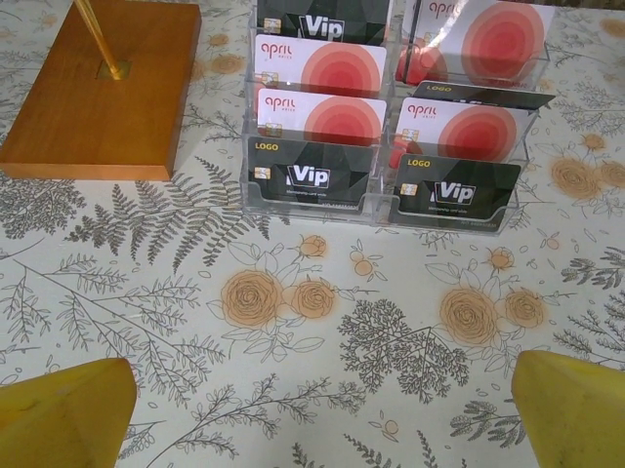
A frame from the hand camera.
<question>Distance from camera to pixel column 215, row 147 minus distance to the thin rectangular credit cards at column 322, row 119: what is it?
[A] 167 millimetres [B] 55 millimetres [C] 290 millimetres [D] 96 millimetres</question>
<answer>B</answer>
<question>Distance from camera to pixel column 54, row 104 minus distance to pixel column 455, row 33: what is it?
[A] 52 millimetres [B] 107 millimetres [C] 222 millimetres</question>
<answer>A</answer>
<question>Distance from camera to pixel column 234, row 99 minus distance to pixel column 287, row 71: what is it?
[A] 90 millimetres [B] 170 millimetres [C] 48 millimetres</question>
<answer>A</answer>
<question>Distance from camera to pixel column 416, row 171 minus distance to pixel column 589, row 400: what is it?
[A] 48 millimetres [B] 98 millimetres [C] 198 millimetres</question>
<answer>C</answer>
